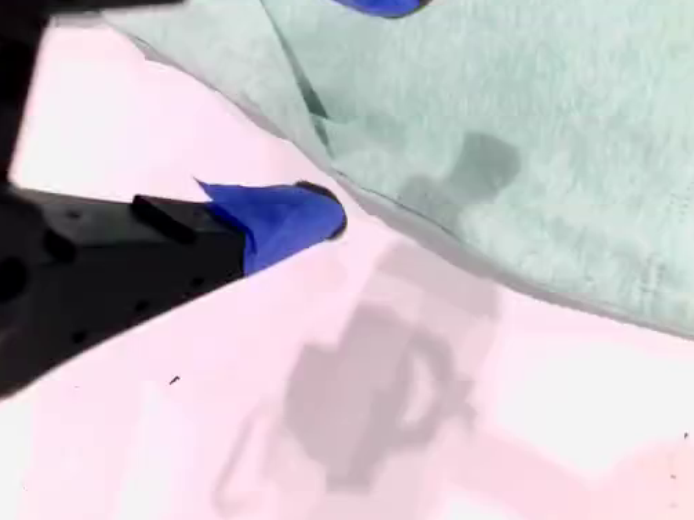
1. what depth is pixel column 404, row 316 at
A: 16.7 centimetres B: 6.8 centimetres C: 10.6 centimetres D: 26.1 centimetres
A
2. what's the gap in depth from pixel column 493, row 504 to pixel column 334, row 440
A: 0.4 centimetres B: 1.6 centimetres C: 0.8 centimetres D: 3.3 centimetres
D
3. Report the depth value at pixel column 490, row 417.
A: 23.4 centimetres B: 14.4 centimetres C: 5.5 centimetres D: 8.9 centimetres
B
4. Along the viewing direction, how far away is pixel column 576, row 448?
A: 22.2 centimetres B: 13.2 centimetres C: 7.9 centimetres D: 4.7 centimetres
B
